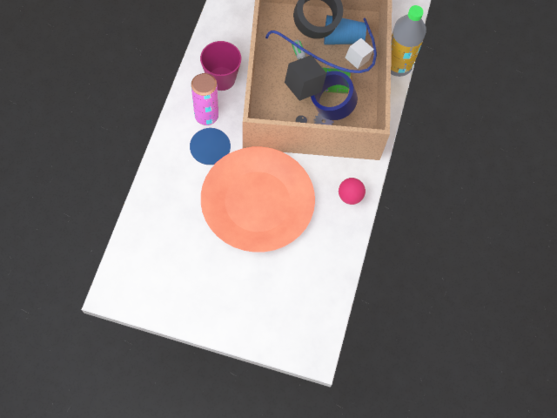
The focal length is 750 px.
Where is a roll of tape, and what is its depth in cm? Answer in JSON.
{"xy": [345, 106], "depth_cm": 157.2}
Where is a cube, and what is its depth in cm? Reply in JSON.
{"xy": [305, 77], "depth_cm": 152.9}
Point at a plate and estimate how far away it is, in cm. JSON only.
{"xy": [258, 199], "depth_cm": 158.1}
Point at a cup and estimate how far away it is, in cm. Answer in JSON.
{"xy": [221, 63], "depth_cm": 169.0}
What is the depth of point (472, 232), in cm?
246.3
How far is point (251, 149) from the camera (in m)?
1.606
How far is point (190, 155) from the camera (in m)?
1.617
